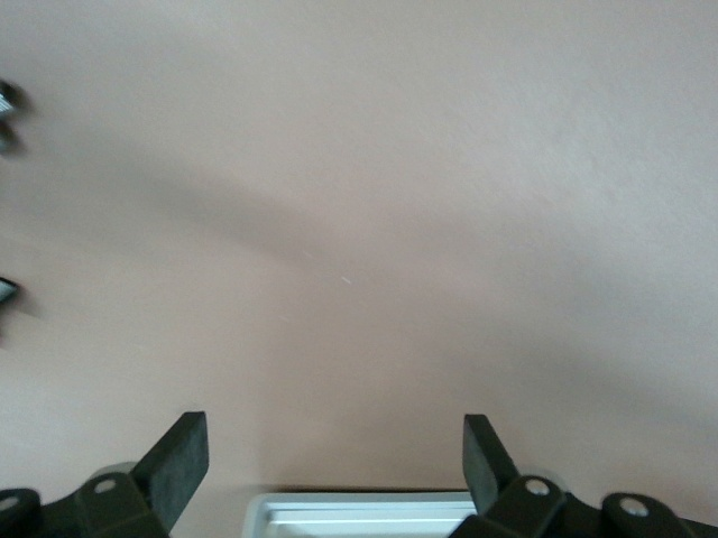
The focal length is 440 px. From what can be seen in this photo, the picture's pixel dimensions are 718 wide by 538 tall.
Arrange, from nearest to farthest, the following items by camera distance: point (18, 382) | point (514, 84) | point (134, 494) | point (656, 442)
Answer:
point (134, 494), point (514, 84), point (18, 382), point (656, 442)

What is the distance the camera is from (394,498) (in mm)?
400

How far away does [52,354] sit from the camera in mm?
350

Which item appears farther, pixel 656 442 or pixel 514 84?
pixel 656 442

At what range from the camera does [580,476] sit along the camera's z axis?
413 mm

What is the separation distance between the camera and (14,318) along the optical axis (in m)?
0.337

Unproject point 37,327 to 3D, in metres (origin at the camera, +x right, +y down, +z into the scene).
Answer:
(-0.257, 0.043, 0.341)

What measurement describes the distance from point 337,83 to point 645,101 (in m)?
0.206

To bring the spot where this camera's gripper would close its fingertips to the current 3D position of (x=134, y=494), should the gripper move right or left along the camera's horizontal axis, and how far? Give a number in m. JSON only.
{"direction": "left", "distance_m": 0.043}

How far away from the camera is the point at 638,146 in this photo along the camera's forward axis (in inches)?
11.78

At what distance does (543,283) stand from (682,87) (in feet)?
0.516

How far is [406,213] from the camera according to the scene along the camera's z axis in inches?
12.36

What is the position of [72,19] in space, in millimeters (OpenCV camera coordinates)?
(-178, -156, 265)

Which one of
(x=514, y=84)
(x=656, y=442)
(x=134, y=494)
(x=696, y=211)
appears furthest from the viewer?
(x=656, y=442)

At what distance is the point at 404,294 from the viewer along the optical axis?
33.8 centimetres

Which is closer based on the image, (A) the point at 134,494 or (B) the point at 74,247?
(A) the point at 134,494

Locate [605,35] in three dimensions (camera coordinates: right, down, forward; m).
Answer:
(0.154, -0.152, 0.273)

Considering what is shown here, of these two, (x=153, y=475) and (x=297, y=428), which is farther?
(x=297, y=428)

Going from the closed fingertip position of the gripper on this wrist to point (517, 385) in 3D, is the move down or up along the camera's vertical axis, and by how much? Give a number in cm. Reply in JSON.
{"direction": "down", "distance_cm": 3.3}

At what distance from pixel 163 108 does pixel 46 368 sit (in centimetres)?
23.8

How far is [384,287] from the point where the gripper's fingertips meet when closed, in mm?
181

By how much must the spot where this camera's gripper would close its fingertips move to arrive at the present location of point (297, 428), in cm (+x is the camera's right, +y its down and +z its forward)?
(-4.7, 7.5, 21.9)

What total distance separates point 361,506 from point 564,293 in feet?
0.849

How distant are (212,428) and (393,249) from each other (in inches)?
8.91

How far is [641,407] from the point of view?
38.3 cm

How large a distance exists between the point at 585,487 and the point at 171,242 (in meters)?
0.435

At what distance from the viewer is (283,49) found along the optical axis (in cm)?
27.3
